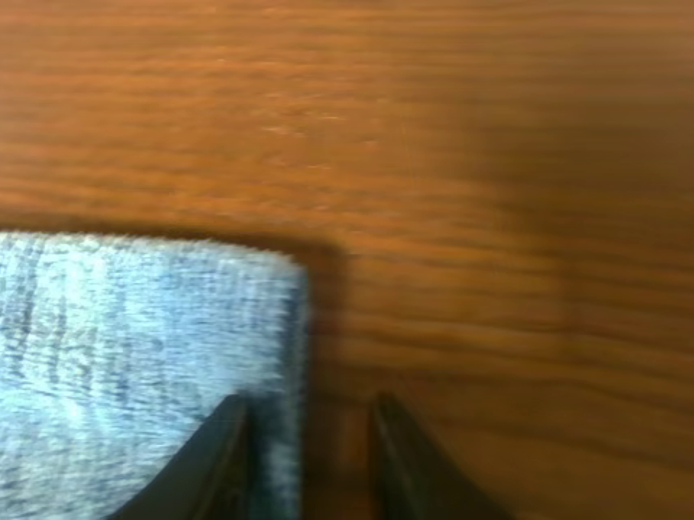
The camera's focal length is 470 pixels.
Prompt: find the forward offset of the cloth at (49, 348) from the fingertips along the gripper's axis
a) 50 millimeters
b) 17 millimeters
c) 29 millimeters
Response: b

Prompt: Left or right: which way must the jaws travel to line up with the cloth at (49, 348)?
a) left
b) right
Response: a

